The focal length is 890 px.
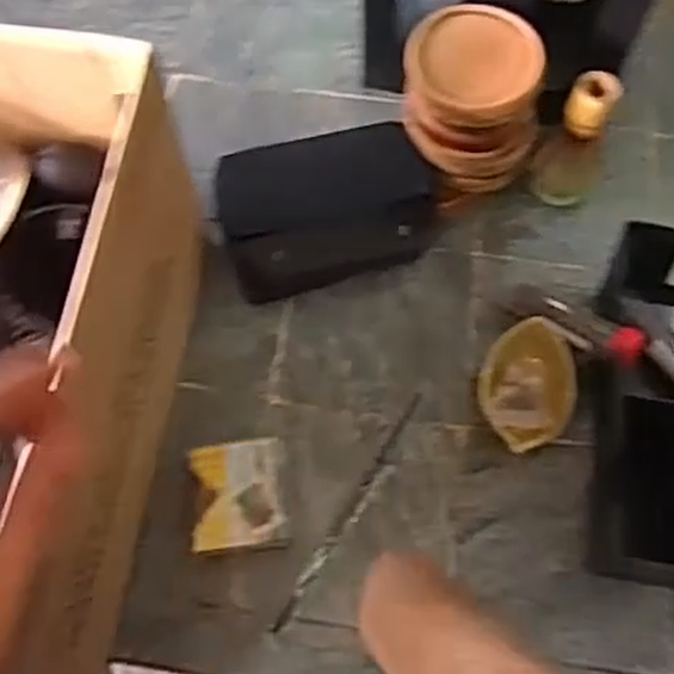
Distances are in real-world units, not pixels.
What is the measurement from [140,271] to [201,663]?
273 mm

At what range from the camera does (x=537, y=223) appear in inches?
30.95

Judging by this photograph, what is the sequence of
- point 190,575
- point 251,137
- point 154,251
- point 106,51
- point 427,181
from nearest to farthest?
1. point 106,51
2. point 154,251
3. point 190,575
4. point 427,181
5. point 251,137

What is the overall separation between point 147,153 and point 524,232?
1.234 feet

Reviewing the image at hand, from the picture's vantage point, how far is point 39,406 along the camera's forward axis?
0.982ft

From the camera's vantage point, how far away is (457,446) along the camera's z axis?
0.701 m

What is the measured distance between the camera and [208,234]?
74.0 cm

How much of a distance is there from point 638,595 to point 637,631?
0.075 feet

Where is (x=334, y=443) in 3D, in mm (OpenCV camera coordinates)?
(-2, 76, 685)

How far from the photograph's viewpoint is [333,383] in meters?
0.723

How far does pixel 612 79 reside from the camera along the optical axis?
657mm

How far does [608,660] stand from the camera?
645 mm

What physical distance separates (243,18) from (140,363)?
44.3cm

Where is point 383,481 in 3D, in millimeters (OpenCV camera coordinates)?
(34, 103, 682)

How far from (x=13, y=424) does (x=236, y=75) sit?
2.053ft

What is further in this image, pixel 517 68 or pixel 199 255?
pixel 199 255

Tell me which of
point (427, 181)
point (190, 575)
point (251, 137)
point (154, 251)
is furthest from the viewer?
point (251, 137)

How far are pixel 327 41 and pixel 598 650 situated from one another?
1.922 feet

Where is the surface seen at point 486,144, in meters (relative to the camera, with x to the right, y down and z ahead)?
(0.116, -0.150, 0.679)

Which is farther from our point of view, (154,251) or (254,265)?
(254,265)

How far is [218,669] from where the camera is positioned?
0.647m

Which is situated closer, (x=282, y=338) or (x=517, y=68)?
(x=517, y=68)

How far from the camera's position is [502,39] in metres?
0.639
